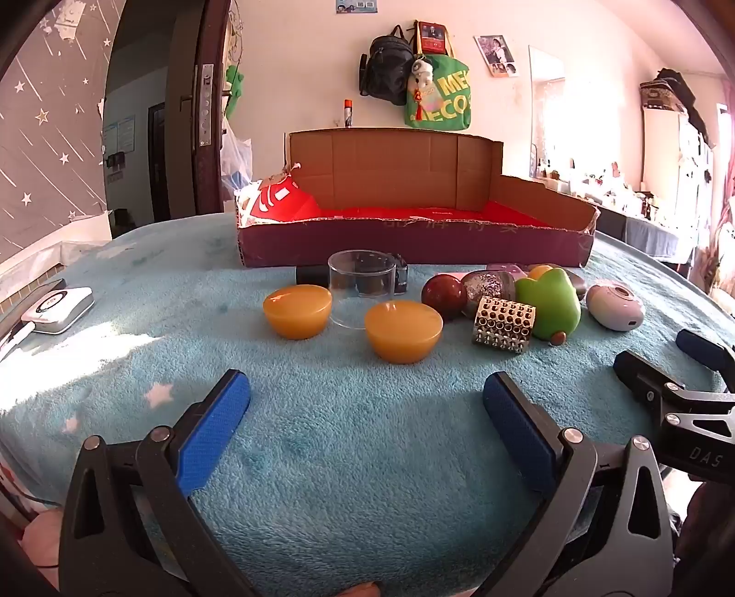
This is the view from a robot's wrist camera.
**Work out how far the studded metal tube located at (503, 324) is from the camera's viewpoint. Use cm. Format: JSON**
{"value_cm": 12.4}

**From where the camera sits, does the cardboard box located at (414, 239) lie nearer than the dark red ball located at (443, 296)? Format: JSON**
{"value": false}

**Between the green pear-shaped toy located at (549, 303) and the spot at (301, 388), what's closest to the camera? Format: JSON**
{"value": "spot at (301, 388)"}

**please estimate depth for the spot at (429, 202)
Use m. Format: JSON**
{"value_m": 0.457}

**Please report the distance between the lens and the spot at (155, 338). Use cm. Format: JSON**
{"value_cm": 13.2}

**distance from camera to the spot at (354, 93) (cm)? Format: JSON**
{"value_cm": 110.0}

